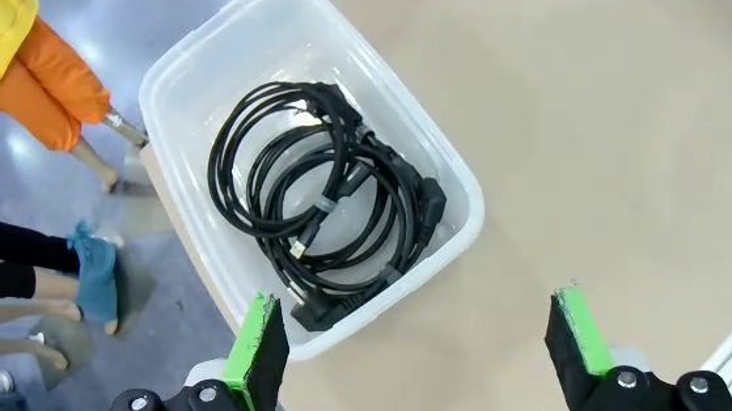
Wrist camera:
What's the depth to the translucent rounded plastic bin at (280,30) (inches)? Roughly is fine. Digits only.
19
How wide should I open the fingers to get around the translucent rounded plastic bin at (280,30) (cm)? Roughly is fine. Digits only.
21
